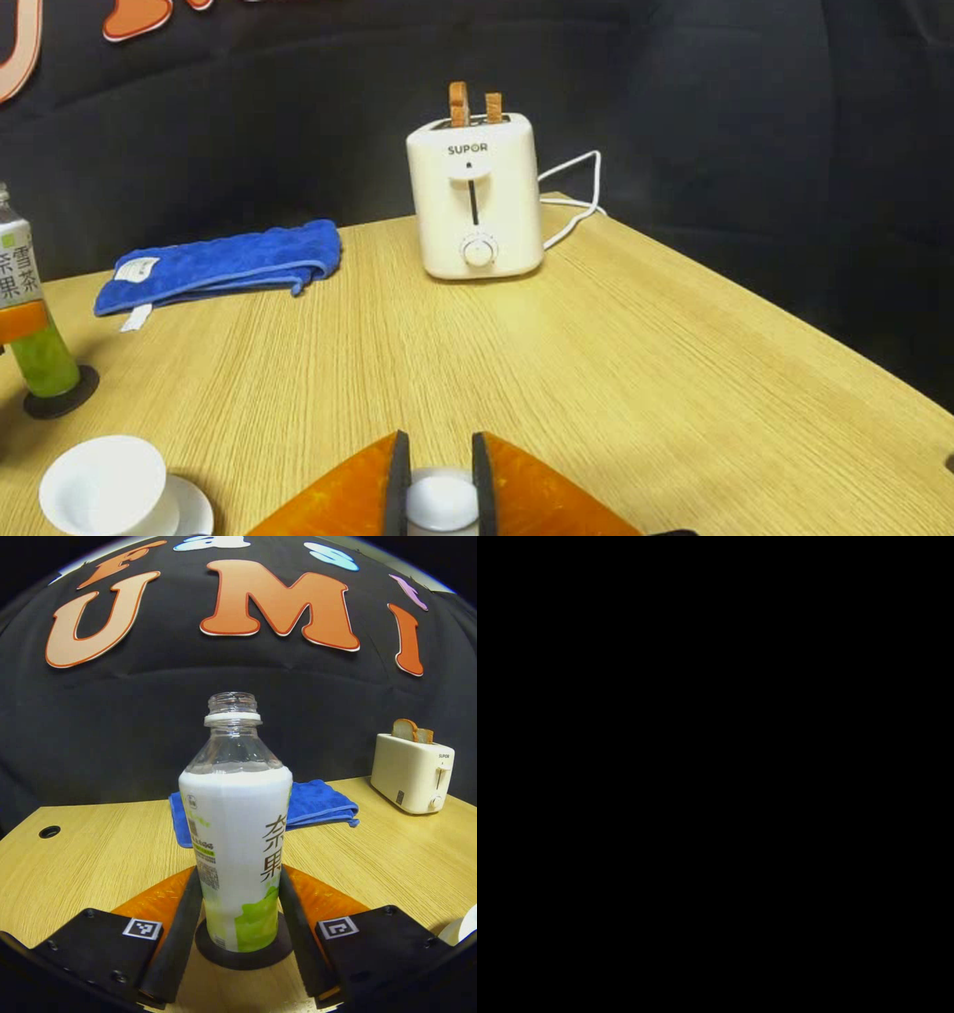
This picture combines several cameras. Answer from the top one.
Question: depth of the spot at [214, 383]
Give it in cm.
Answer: 30.2 cm

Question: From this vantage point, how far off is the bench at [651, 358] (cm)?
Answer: 29.3 cm

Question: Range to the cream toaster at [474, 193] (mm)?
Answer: 413 mm

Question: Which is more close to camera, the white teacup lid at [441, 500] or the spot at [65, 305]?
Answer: the white teacup lid at [441, 500]

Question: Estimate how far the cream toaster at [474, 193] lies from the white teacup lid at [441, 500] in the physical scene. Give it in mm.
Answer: 336 mm

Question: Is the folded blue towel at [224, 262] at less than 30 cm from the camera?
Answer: no

